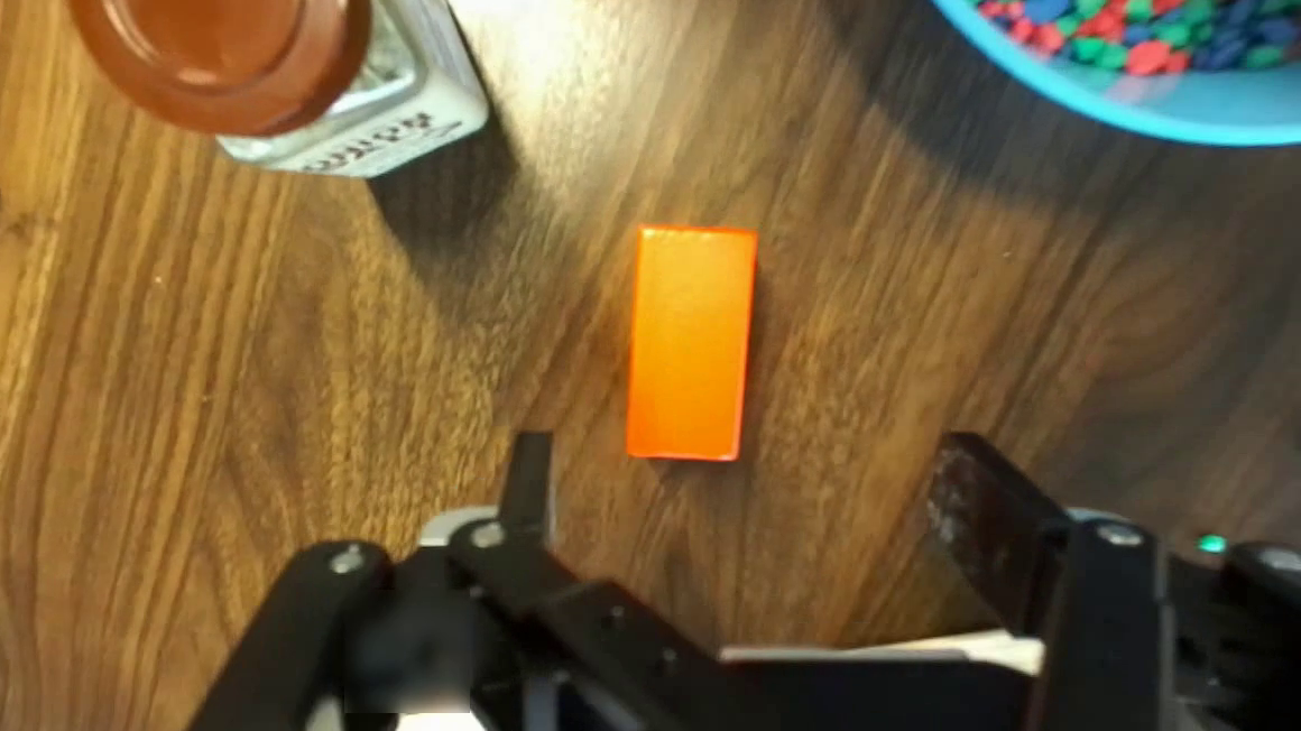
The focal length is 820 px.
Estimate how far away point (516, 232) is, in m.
0.234
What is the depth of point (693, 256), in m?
0.209
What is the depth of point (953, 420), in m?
0.241
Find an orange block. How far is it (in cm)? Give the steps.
Position in the image: (695, 261)
Edge pixels: (683, 457), (698, 229)
Size in pixels = √((698 − 683)² + (457 − 229)²) = 228 px
Real size ≈ 6.0 cm
Distance = focal length × real size / size in pixels = 820 × 6.0 / 228 = 21.6 cm
